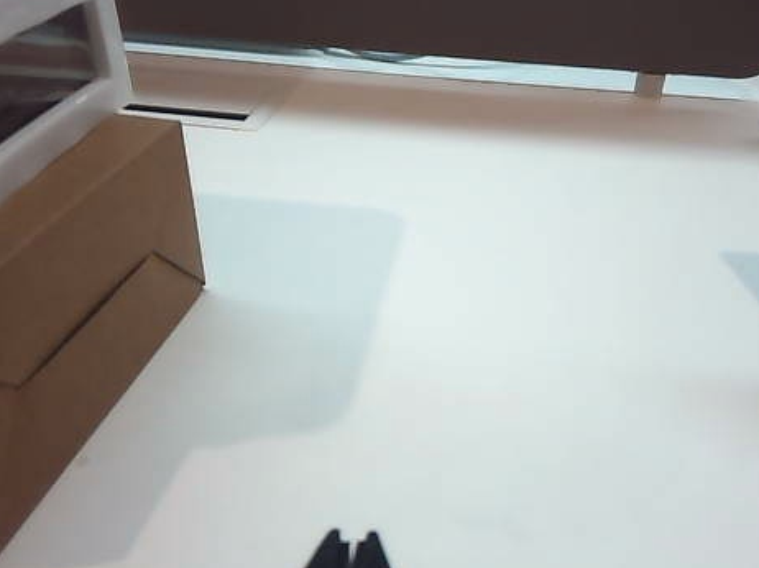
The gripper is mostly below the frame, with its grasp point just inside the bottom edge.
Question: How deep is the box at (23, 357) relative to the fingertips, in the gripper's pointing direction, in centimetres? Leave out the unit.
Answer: 13.1

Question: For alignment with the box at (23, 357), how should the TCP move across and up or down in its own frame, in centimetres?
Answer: 12.6 to the left and 7.1 down

